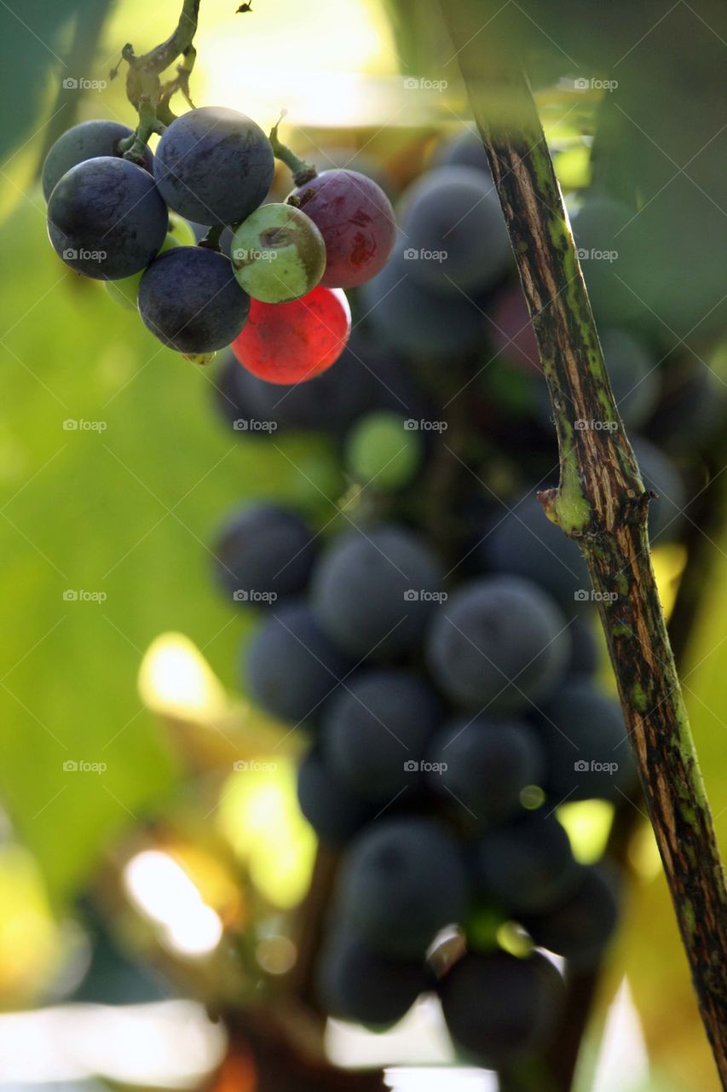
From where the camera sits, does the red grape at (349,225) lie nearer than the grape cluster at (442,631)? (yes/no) yes
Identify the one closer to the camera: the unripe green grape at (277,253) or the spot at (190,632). Looks like the unripe green grape at (277,253).
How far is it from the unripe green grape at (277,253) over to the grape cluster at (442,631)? Just about 7.2 cm.
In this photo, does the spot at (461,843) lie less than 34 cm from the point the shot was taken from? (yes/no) yes
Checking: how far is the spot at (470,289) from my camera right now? 20.1 cm or so.
